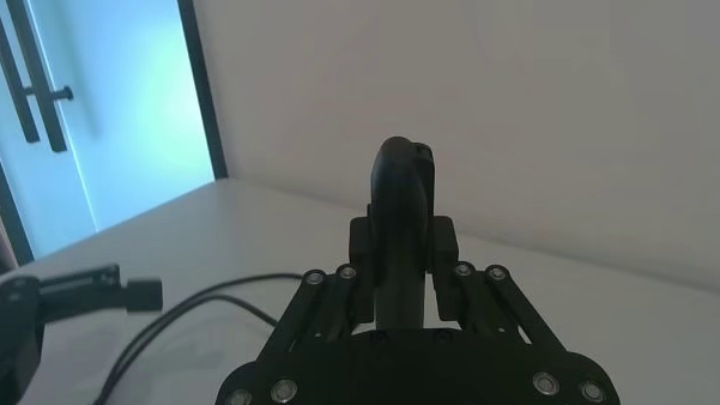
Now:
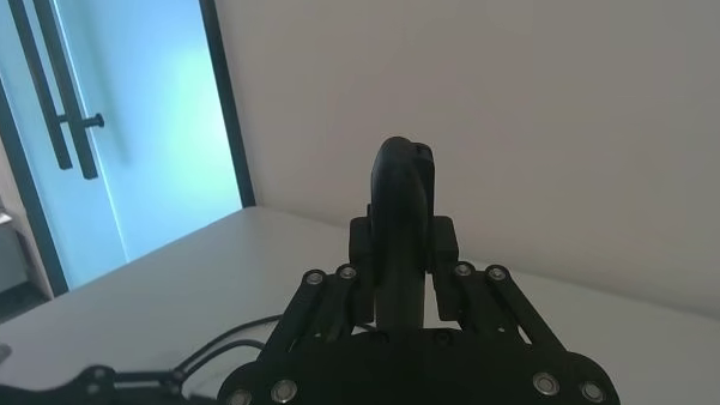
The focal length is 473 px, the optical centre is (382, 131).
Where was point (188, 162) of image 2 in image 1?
[160, 135]
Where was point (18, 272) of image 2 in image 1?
out of view
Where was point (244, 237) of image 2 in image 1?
[217, 207]
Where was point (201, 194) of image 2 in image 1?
[173, 167]
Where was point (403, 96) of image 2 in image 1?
[370, 74]
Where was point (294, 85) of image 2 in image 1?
[266, 61]
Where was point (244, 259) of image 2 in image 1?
[217, 226]
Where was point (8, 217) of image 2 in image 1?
out of view
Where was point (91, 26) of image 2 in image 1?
out of view
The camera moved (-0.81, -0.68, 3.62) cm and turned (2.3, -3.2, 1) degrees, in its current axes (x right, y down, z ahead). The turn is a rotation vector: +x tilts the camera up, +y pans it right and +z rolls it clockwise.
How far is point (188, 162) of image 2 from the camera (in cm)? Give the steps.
Match in image 1: (160, 135)
Lens distortion: small
Without the rotation = (160, 135) rotated by (-2.3, 3.2, -1) degrees = (191, 157)
Disparity in y = 157 − 162 = -5 px, too small to triangulate
Depth ≈ 103.5 cm
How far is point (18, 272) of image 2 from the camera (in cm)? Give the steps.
Match in image 1: out of view, so can't triangulate
Depth ≈ 179.2 cm
